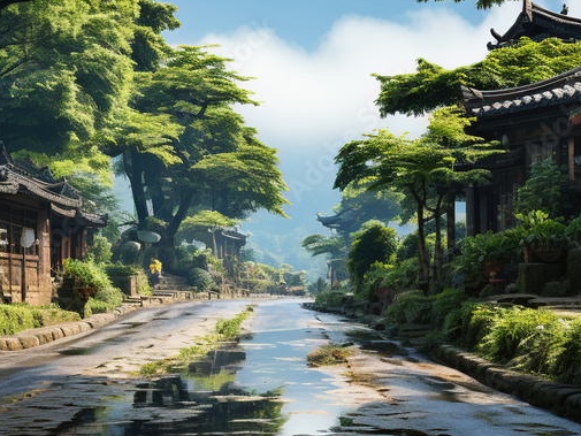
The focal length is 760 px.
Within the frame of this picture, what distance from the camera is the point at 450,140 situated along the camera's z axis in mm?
23303

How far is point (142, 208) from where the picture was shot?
54466 millimetres

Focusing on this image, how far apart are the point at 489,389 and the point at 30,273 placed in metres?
22.9

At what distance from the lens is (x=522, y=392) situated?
9632 millimetres

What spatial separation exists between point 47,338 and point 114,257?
116 feet

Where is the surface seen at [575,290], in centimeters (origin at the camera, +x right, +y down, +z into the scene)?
(649, 166, 1738)

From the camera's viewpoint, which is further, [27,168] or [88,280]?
[27,168]

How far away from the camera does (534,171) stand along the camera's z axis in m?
24.4

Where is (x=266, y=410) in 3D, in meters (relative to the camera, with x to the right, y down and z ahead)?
(-0.26, 2.09, 8.18)

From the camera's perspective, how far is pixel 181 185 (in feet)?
186

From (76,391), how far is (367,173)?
48.9ft

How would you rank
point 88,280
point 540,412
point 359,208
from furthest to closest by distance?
point 359,208 > point 88,280 > point 540,412

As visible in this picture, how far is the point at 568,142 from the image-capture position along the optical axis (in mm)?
24574

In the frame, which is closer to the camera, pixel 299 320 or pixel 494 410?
pixel 494 410

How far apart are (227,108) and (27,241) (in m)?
26.5

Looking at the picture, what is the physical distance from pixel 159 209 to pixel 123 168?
402 cm

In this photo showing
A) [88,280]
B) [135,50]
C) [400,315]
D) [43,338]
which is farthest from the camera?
[135,50]

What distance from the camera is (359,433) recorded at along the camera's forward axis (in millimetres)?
6893

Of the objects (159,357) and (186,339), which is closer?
(159,357)

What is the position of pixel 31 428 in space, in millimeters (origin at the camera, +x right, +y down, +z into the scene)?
(-2437, 1980, 7021)

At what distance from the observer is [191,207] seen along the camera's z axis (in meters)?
64.7

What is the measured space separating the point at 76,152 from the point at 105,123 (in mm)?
2894

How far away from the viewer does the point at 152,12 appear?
50.7 meters
